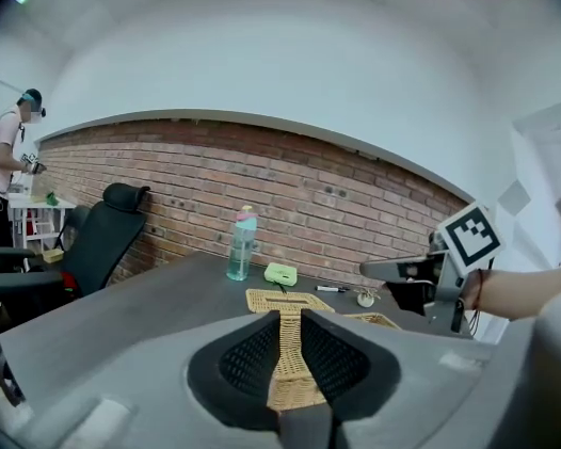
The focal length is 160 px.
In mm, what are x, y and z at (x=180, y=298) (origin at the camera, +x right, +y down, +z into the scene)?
(-273, 195, 378)

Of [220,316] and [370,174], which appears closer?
[220,316]

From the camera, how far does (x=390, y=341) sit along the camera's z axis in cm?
5.4

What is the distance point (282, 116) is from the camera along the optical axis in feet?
2.081

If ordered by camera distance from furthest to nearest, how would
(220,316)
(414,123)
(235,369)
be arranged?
(414,123)
(220,316)
(235,369)

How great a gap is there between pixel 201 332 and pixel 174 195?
37.27 inches

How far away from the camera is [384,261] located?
0.189 m

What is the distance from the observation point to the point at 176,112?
0.691 m

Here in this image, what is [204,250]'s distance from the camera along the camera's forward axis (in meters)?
0.813

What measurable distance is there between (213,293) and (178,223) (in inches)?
22.00

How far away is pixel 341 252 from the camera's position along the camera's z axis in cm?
77.7

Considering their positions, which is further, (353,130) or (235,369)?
(353,130)

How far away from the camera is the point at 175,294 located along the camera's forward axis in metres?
0.383

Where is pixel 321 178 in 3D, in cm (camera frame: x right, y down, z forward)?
(20.2, -23.1, 77.1)

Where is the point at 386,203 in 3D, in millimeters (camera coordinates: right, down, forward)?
(567, -120, 755)

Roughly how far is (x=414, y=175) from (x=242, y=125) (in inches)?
39.46

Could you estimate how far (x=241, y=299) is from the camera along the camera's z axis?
459 mm

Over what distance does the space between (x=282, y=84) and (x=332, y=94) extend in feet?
0.779

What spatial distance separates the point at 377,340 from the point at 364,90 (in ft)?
3.189

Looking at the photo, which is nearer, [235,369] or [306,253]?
[235,369]

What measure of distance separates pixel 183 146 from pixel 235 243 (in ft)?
2.231

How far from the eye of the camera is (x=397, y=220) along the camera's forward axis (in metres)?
0.755

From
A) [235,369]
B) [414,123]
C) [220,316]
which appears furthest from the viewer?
[414,123]
